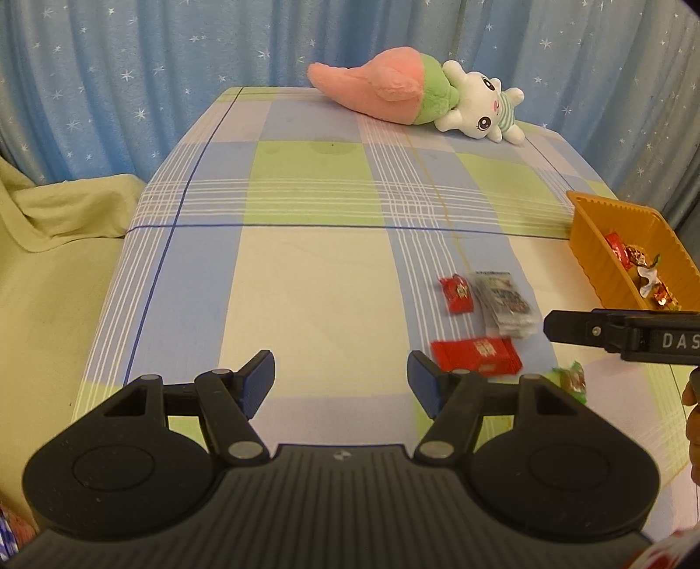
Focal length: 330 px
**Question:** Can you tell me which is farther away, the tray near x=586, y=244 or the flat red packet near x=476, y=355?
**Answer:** The tray.

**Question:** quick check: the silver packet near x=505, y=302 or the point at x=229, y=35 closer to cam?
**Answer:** The silver packet near x=505, y=302.

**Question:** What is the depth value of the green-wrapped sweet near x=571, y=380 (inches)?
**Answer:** Approx. 8.9 inches.

